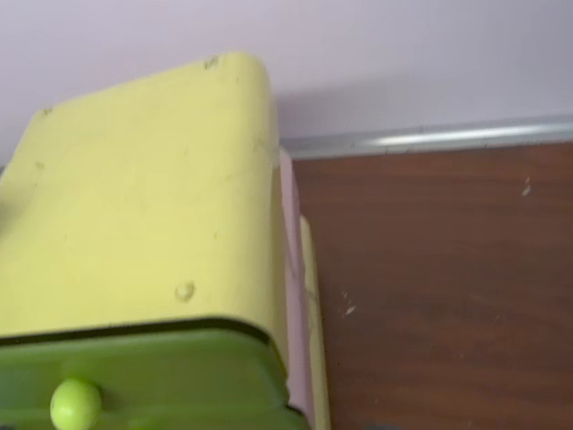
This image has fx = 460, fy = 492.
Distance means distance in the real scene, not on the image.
What is the Euclidean distance between pixel [235, 263] and pixel [503, 72]? No need to be exact. Write numbers in words. Answer: Forty-one centimetres.
Along the viewing direction, how far away is pixel [164, 113]? No need to be exact. Write numbers in words. Answer: Thirty centimetres.
Looking at this photo, what's the depth of pixel [235, 263]? No need to be exact. Write numbers in words. Answer: Twenty-one centimetres.
Give me the range from the camera to pixel [253, 335]. No need to be exact. Write numbers in words. Answer: Twenty centimetres.
Pixel [503, 72] or pixel [78, 191], farther from camera? Answer: Pixel [503, 72].
